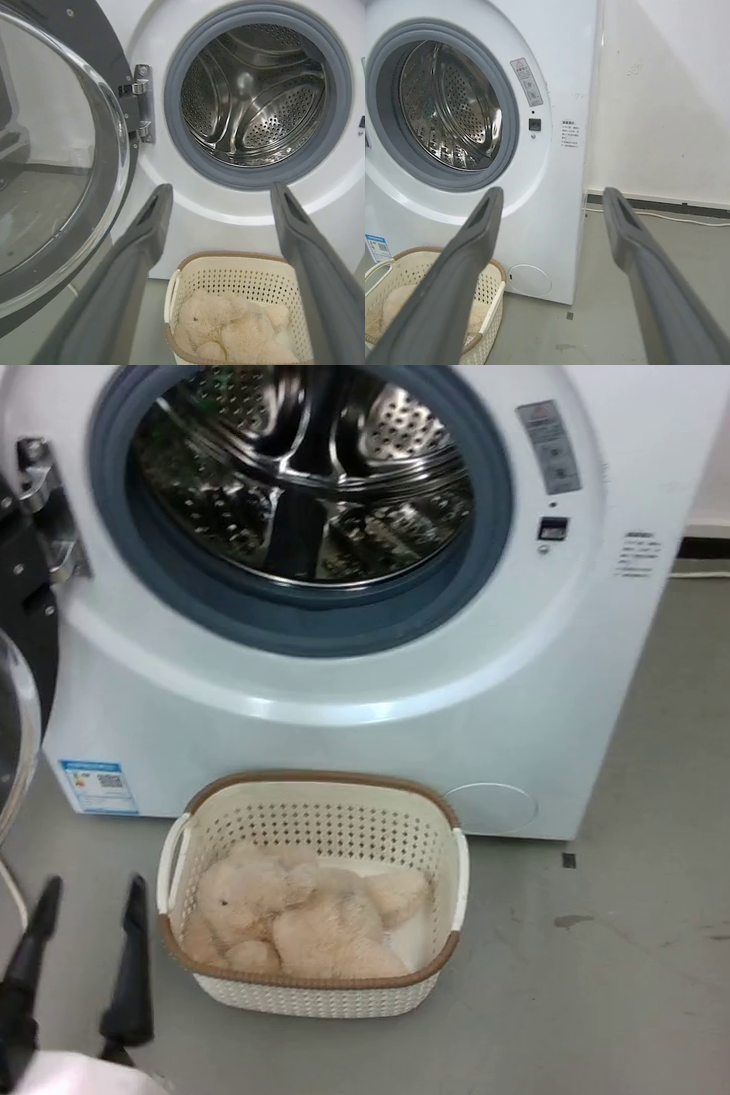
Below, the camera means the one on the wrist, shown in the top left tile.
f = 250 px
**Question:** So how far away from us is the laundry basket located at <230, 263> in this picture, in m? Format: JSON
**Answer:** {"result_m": 0.581}

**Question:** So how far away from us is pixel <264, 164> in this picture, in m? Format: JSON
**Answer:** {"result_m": 0.524}

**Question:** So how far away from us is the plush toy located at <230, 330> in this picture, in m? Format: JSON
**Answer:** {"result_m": 0.468}

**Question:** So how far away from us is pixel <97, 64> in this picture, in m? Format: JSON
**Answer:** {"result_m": 0.341}

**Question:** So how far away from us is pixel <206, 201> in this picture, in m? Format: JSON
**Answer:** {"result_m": 0.545}

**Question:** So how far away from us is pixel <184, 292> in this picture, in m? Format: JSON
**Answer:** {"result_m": 0.559}

